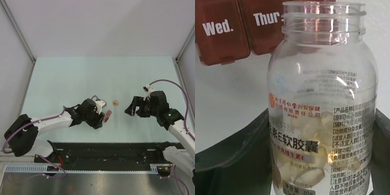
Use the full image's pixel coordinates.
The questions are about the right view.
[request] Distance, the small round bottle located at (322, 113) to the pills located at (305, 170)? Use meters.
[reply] That's roughly 0.027 m.
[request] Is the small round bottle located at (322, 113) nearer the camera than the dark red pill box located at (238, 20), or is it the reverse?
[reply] It's the small round bottle.
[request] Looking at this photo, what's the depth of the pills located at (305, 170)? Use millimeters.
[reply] The camera is 104 mm from the pills located at (305, 170).
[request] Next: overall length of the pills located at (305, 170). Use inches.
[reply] Probably 0.5 in.
